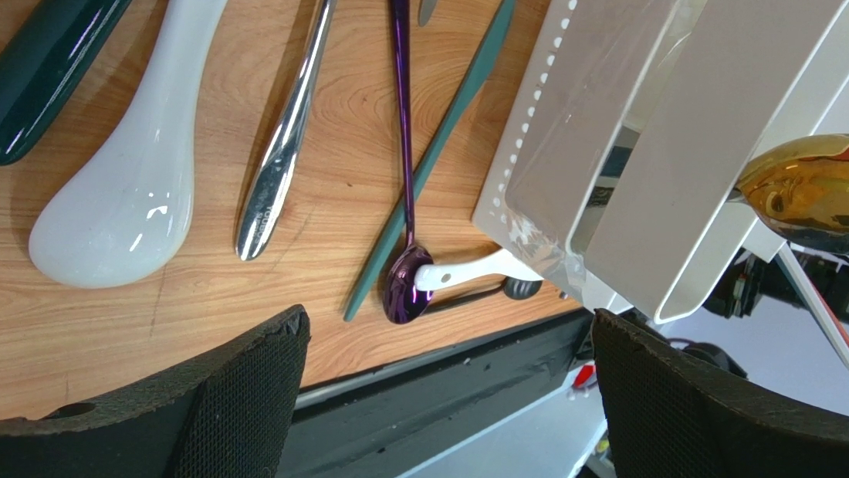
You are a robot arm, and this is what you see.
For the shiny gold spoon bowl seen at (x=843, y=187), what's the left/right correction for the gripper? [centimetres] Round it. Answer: Right: 12 cm.
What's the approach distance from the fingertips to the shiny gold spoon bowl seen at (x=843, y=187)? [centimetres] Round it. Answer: Approximately 3 cm.
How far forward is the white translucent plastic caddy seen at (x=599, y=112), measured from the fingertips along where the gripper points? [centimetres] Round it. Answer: Approximately 9 cm.
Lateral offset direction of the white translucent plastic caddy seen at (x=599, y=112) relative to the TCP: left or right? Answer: Right.
